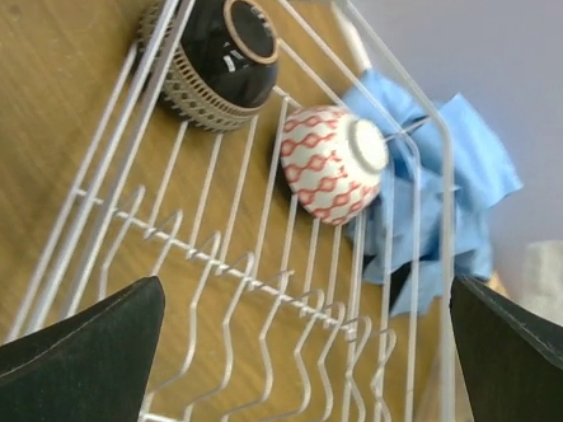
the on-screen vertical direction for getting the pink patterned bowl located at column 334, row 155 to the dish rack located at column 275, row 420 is down
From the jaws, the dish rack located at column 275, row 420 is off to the left as seen in the photo.
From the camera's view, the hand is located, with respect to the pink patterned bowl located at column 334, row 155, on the left.
